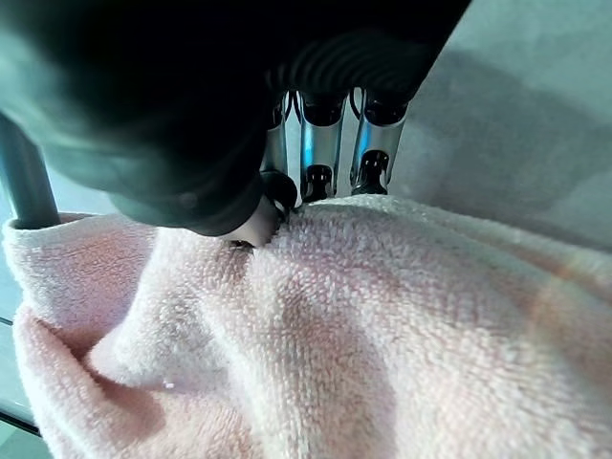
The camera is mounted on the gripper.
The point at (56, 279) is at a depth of 107 mm.
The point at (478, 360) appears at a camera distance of 96 mm.
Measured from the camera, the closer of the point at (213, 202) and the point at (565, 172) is the point at (213, 202).
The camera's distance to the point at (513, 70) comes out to 135 mm.
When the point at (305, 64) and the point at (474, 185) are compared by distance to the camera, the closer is the point at (305, 64).
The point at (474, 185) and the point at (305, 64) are 134 mm apart.
